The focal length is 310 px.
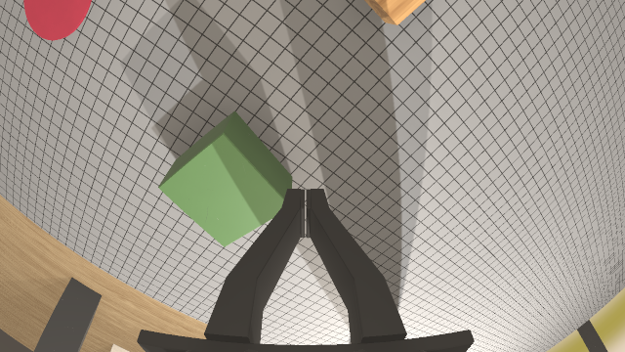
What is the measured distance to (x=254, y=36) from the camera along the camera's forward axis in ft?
0.72

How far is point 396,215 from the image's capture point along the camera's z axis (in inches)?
12.61

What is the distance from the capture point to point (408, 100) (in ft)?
0.83

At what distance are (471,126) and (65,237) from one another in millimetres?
515

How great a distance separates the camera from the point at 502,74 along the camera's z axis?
0.24 meters

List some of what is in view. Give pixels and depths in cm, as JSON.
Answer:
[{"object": "box", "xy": [228, 181], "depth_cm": 23.0}]

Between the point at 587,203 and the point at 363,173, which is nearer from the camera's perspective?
the point at 363,173

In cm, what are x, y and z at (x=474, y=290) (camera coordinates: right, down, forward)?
(25.7, 18.3, 41.6)

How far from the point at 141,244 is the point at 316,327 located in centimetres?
28.2

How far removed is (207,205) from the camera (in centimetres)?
24.1

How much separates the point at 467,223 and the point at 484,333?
37.3 cm

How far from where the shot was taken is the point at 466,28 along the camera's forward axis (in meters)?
0.22

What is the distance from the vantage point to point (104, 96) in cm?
23.2

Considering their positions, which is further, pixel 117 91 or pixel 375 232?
pixel 375 232

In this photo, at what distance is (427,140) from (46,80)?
0.39 m

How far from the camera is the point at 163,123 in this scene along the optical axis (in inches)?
9.91

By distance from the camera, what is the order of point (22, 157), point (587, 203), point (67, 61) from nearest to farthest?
point (67, 61)
point (22, 157)
point (587, 203)

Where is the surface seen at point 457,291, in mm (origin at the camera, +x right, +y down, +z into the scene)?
(223, 178, 411)
